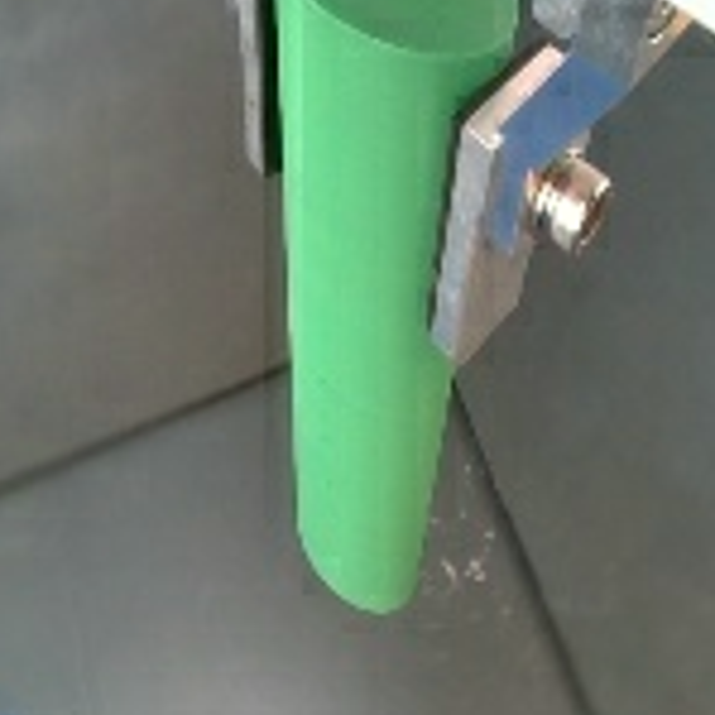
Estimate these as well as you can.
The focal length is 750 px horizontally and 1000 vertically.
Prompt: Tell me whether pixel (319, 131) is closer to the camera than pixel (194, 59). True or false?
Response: True.

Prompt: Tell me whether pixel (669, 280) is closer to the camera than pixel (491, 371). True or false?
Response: True.

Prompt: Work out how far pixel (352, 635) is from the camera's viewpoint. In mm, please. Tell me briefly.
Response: Looks like 417mm.

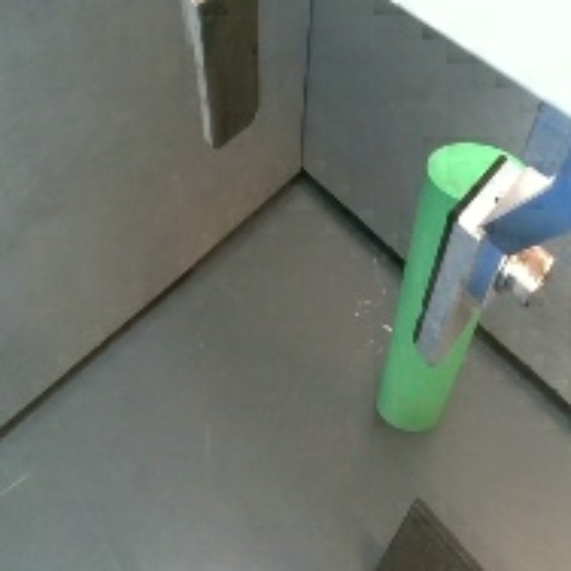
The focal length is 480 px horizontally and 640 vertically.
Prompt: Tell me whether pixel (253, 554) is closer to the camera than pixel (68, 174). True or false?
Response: True.

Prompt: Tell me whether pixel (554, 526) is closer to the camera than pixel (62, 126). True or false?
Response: True.

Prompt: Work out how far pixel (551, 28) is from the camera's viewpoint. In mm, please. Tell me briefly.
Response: Looks like 68mm.

